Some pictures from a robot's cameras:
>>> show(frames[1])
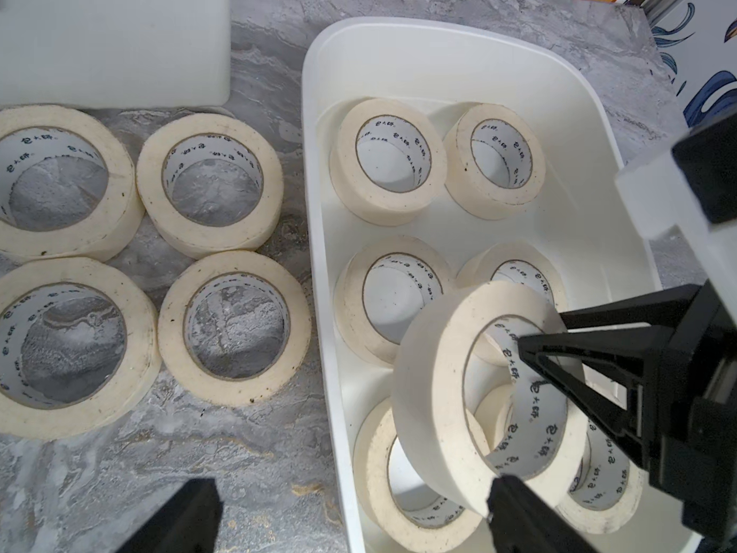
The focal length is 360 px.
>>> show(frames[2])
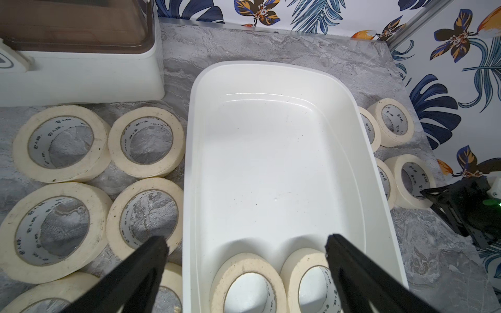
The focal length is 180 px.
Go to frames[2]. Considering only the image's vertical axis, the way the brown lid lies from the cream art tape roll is up.
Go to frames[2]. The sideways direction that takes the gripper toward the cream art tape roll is left.
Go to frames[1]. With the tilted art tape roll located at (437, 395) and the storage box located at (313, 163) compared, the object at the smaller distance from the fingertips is the tilted art tape roll.
